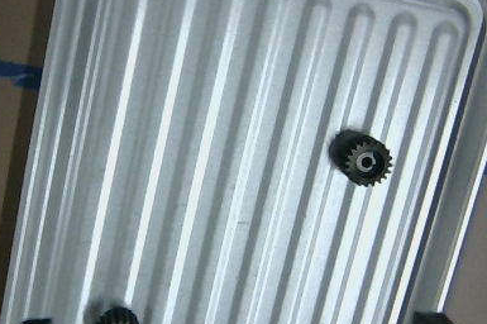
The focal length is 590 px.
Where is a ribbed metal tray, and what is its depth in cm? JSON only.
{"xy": [227, 34], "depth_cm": 25.5}
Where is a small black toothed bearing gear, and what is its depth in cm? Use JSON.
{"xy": [362, 157], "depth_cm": 26.2}
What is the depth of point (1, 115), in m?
0.254
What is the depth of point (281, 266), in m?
0.277
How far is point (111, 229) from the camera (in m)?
0.266
